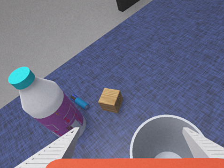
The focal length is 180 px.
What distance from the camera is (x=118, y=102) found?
1.202 ft

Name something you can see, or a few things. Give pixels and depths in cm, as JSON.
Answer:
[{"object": "cube", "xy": [111, 100], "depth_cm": 35.7}, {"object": "battery", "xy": [80, 102], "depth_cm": 40.1}, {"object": "cup", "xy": [162, 138], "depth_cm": 27.4}, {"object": "bottle", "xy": [46, 102], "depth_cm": 27.3}]

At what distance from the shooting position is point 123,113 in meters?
0.373

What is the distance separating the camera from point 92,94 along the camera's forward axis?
423 millimetres

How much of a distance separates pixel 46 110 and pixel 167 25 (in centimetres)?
40.1

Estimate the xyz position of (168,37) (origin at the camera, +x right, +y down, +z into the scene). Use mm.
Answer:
(153, -127, 473)

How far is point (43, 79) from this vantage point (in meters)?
0.282

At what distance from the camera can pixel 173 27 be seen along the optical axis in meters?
0.492

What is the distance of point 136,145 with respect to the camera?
9.28 inches

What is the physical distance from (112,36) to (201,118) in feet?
1.106

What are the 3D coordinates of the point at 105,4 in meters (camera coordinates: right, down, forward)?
(-0.083, -1.071, 2.368)

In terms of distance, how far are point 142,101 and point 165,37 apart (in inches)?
8.20

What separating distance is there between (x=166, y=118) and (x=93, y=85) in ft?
0.786

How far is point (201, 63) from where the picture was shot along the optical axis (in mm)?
397

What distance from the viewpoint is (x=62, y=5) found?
8.681 ft
